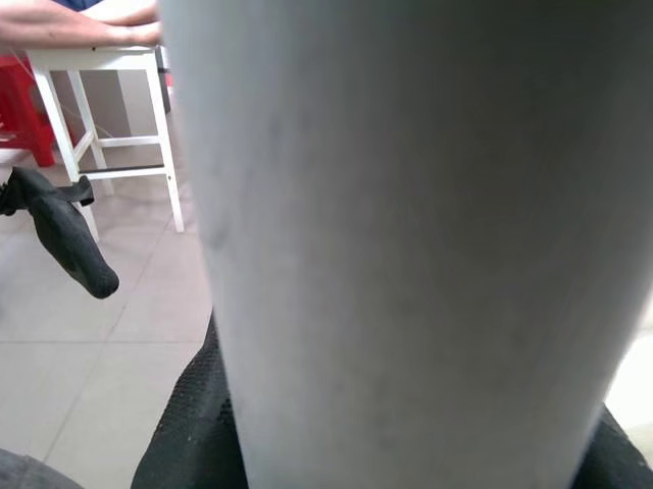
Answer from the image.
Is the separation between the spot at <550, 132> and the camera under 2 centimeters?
No.
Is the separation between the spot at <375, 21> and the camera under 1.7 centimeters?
No.
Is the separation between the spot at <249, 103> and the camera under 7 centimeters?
Yes.
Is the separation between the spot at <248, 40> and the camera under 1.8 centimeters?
No.
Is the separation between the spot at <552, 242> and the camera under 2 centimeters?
No.
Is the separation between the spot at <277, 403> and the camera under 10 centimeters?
Yes.
